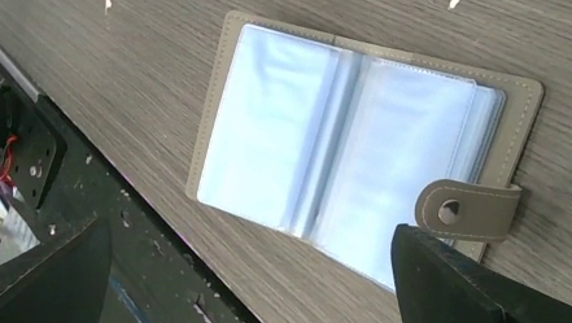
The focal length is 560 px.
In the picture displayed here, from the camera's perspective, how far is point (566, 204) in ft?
0.71

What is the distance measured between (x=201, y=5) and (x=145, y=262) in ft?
0.57

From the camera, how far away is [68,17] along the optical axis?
1.519 feet

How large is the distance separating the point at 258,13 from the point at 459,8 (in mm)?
120

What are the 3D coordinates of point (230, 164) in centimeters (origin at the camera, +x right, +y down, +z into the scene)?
(-2.9, 0.1, 28.7)

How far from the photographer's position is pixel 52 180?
457 mm

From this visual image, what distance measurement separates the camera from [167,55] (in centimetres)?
37.3

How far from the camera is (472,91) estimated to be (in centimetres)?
22.9

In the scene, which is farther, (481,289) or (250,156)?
(250,156)

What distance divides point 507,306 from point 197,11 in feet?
1.00

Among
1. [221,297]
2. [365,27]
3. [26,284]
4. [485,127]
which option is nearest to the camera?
[26,284]

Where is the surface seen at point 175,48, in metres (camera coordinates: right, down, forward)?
(-0.074, -0.075, 0.370)

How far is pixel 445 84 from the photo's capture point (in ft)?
0.77

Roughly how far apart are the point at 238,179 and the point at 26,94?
0.31 m

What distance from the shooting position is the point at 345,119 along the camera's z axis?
0.874 ft

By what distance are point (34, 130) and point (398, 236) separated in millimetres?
410

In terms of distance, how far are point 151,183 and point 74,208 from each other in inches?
3.81

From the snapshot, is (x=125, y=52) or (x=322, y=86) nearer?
(x=322, y=86)

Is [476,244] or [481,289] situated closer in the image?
[481,289]

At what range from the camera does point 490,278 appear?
0.10 metres

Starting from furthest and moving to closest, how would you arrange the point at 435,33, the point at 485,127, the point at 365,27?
the point at 365,27
the point at 435,33
the point at 485,127

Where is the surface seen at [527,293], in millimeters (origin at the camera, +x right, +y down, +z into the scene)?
(41, 23, 97)

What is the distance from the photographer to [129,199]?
0.39 m
